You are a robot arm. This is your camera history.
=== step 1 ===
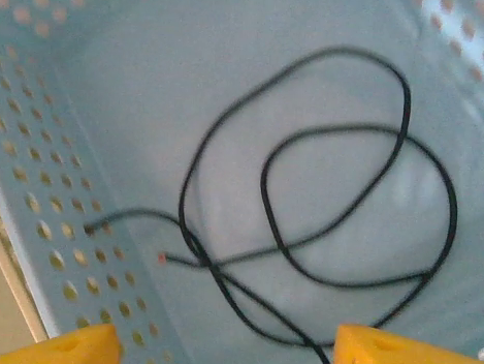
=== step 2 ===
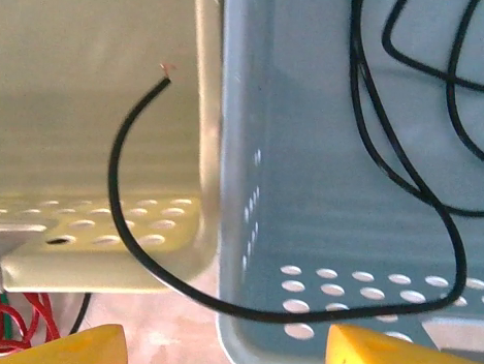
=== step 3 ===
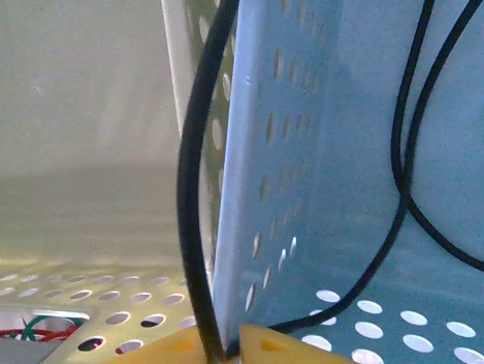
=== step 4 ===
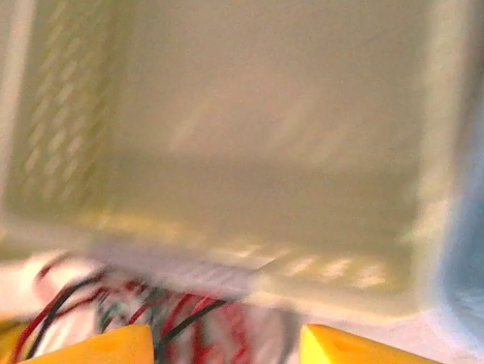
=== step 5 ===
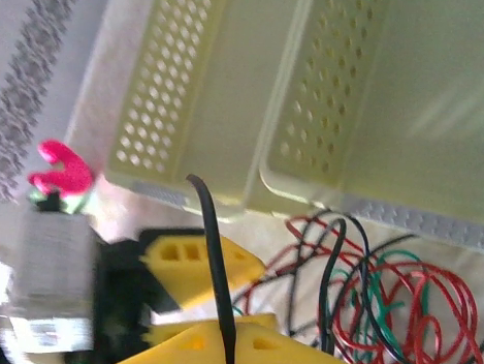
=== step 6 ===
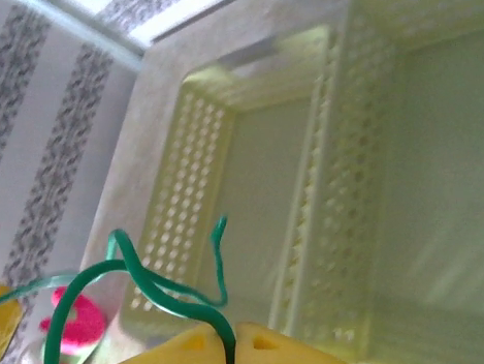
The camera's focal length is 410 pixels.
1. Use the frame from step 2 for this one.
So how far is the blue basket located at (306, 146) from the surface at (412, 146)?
They're about 4.6 centimetres apart.
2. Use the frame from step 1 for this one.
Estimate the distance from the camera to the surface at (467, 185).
That's 19.7 centimetres.
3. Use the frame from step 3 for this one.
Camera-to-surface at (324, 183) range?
Approximately 16.2 centimetres.
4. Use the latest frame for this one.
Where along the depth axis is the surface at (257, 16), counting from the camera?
It's 55.7 centimetres away.
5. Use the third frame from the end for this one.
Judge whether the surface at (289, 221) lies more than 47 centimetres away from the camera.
nope
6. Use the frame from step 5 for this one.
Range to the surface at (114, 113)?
60.0 centimetres from the camera.
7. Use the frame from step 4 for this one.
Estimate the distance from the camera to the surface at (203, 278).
The camera is 16.3 centimetres from the surface at (203, 278).
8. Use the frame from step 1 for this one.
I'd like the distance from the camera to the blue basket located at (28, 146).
Somewhere near 19.6 centimetres.
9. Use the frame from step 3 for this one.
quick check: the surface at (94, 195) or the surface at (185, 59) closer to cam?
The surface at (185, 59) is nearer.
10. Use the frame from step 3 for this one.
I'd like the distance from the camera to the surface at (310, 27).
Approximately 11.8 centimetres.
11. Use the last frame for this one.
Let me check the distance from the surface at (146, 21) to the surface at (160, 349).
It comes to 76.8 centimetres.
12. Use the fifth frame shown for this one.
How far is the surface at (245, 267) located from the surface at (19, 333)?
Roughly 11.1 centimetres in a straight line.
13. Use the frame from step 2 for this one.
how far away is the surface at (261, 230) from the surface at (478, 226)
They're about 9.6 centimetres apart.
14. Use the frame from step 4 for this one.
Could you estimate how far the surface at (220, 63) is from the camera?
Depth: 26.3 centimetres.
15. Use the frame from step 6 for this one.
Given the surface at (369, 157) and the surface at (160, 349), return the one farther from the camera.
The surface at (369, 157) is farther.
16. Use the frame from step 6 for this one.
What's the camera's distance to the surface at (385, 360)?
That's 29.1 centimetres.
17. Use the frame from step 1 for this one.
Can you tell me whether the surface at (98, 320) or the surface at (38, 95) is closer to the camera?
The closer one is the surface at (98, 320).
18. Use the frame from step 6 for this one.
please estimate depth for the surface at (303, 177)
The surface at (303, 177) sits about 29.4 centimetres away.
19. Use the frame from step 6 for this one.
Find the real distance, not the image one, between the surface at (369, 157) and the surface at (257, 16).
About 32.0 centimetres, straight-line.
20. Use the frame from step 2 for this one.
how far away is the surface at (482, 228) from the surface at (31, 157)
The distance is about 21.0 centimetres.
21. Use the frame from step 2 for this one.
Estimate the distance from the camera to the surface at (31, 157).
It's about 19.1 centimetres away.
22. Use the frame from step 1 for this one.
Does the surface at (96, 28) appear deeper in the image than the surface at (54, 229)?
yep
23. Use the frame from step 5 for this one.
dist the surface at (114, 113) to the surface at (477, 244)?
Looks like 53.3 centimetres.
